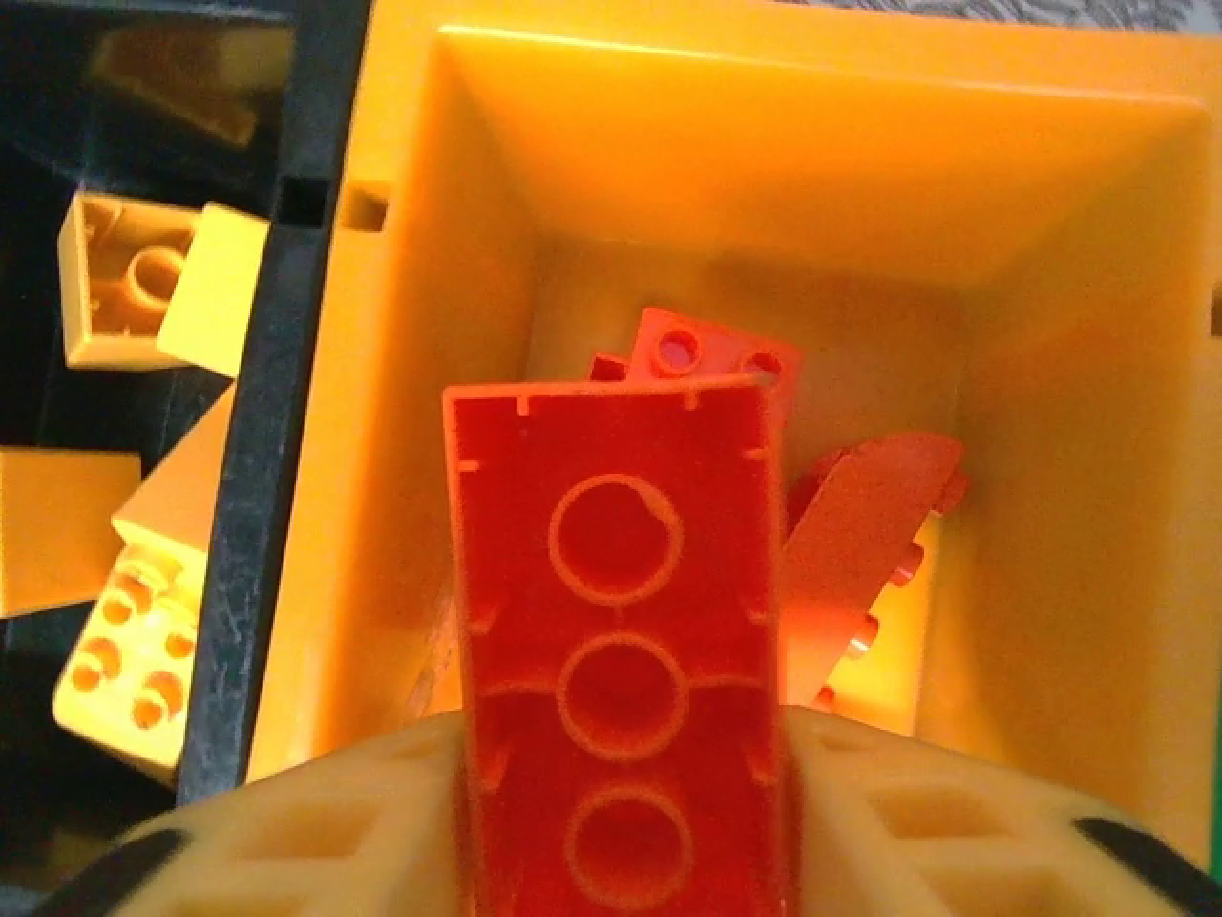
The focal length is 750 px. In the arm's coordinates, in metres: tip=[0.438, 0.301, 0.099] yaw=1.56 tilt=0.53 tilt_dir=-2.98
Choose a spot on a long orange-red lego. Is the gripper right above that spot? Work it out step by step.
Long orange-red lego: pixel (613, 631)
Going straight down, the gripper lands at: (626, 742)
Gap right in the picture ≈ 0.001 m
Gap up in the picture ≈ 0.016 m
Picture right, in the arm's axes = (cos(yaw), sin(yaw)) = (cos(1.56), sin(1.56)) = (0.011, 1.000)
Picture up, in the arm's axes = (-sin(yaw), cos(yaw)) = (-1.000, 0.011)
Move = gap right * picture right + gap up * picture up = 0.001 * (0.011, 1.000) + 0.016 * (-1.000, 0.011) = (-0.016, 0.001) m
Goal = tip + move = (0.438, 0.301) + (-0.016, 0.001) = (0.422, 0.302) m
Length of the move = sqrt((-0.016)^2 + 0.001^2) = 0.016 m
Lined up (within 0.02 m)? 0.016 < 0.02, so yes
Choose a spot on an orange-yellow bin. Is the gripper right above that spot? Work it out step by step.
Orange-yellow bin: pixel (373, 384)
Going straight down, the gripper lands at: (626, 742)
Gap right in the picture ≈ -0.033 m
Gap up in the picture ≈ 0.047 m
Picture right, in the arm's axes = (cos(yaw), sin(yaw)) = (cos(1.56), sin(1.56)) = (0.011, 1.000)
Picture up, in the arm's axes = (-sin(yaw), cos(yaw)) = (-1.000, 0.011)
Move = gap right * picture right + gap up * picture up = -0.033 * (0.011, 1.000) + 0.047 * (-1.000, 0.011) = (-0.047, -0.032) m
Goal = tip + move = (0.438, 0.301) + (-0.047, -0.032) = (0.391, 0.269) m
Length of the move = sqrt((-0.047)^2 + (-0.032)^2) = 0.057 m
Lined up (within 0.02 m)? 0.057 >= 0.02, so no
